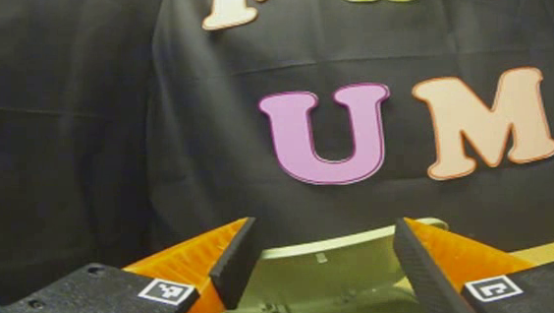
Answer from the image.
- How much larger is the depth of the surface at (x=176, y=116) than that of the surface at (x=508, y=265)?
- ~0.757 m
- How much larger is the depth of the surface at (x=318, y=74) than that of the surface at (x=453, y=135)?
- ~0.115 m
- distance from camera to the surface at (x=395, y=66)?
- ~0.669 m
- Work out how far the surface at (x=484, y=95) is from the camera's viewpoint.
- ~0.590 m
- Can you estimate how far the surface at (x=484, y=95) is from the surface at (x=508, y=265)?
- ~0.673 m
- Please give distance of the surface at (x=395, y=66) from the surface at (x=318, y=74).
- ~0.190 m
